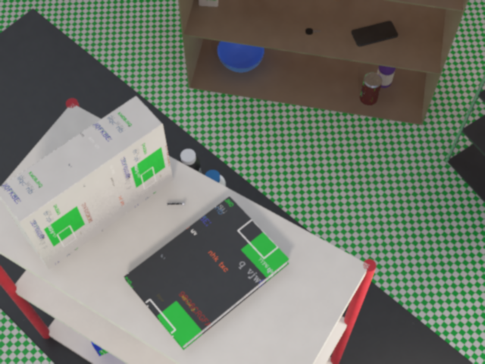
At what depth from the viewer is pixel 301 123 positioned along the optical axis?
282.8 cm

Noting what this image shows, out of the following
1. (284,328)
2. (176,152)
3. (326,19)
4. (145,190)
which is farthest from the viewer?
(326,19)

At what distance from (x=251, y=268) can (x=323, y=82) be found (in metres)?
1.973

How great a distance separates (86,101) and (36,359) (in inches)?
41.18

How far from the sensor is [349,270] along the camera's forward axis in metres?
1.030

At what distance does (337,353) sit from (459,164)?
1.522m

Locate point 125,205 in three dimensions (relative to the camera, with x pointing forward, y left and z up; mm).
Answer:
(1052, 159, -32)

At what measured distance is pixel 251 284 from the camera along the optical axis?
100.5 cm

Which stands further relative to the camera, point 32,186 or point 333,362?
point 333,362

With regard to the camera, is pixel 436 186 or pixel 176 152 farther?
pixel 436 186

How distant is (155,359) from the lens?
1216 mm

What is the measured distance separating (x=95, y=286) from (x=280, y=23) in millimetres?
1786

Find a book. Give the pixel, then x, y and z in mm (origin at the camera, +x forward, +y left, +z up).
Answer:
[206,271], at (1014, 47, -117)

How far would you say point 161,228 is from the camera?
1.061 m

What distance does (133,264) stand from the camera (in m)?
1.037

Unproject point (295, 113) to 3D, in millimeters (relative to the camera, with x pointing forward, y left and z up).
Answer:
(2848, -193, 251)

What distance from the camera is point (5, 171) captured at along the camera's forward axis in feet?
5.452

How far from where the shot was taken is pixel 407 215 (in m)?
2.651
